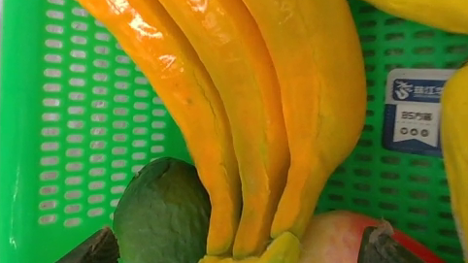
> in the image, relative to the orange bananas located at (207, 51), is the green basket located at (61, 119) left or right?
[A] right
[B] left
B
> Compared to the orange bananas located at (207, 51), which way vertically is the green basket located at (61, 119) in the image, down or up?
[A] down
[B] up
A
